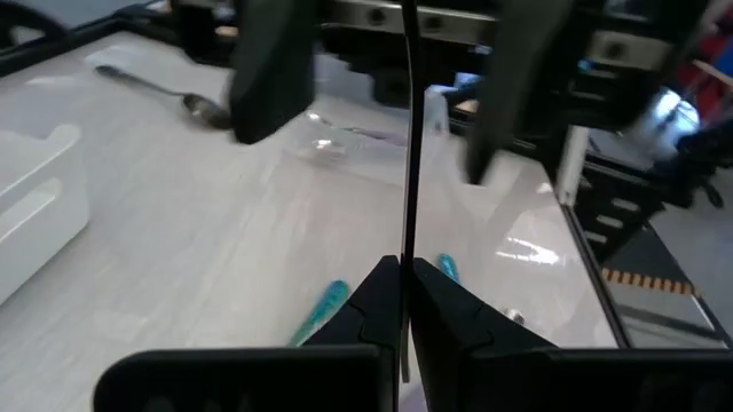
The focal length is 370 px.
Prompt: What's the camera depth reading for the spot at pixel (x=586, y=98) in centimeters? Tell me briefly.
Response: Maybe 14.2 cm.

Prompt: What is the true 3D distance from the spot at pixel (x=165, y=76) to the spot at pixel (x=97, y=65) in centimeters? Tell me briefly.
Response: Roughly 8.2 cm.

Prompt: What is the depth value of the spot at pixel (x=97, y=65) in centimeters? Tell me briefly.
Response: 50.3 cm or so.

Prompt: Could you estimate how far the spot at pixel (x=24, y=284) is from the camera in centimeters? Tell me briefly.
Response: Looks like 27.2 cm.

Prompt: distance camera the spot at pixel (x=647, y=79)
Measure in centimeters. Tell me briefly.
Response: 13.3 cm, roughly.

Prompt: What is the depth value of the spot at pixel (x=101, y=167) in centimeters? Tell me briefly.
Response: Roughly 37.2 cm.

Prompt: distance from the spot at pixel (x=101, y=167) to the spot at pixel (x=647, y=79) in centimeters? Tell me briefly.
Response: roughly 44.4 cm

Prompt: Quick one: depth of the spot at pixel (x=151, y=185) in centimeters? Tell me briefly.
Response: That's 37.5 cm.

